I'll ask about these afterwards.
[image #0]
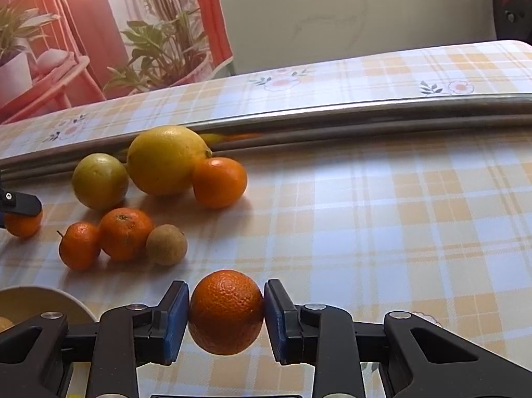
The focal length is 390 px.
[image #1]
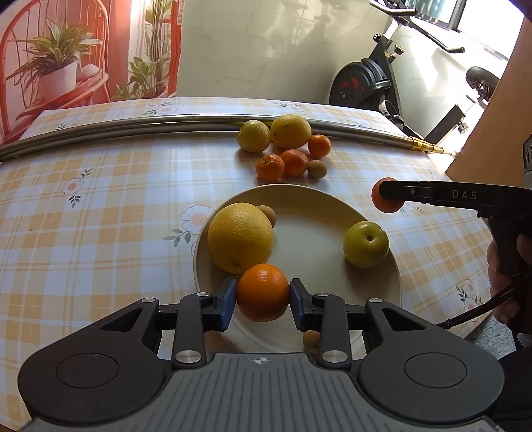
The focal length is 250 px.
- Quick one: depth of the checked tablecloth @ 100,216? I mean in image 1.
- About 0.225 m from the camera.
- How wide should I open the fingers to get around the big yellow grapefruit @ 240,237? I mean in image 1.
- Something like 0.051 m.
